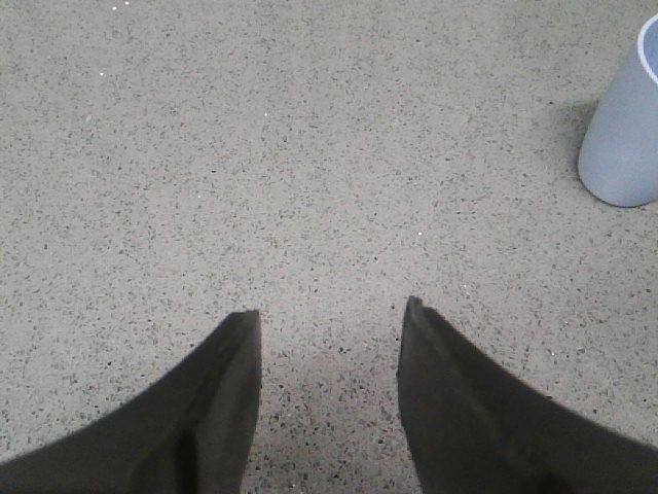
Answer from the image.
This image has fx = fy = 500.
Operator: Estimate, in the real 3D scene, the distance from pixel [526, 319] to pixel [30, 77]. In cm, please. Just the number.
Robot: 39.2
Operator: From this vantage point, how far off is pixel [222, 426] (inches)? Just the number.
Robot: 3.4
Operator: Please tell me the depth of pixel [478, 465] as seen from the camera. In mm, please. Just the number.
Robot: 75
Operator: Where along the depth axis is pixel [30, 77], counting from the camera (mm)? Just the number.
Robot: 387
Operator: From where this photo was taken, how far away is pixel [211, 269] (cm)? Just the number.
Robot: 31.2
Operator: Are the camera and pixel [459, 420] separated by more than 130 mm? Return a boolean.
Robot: false
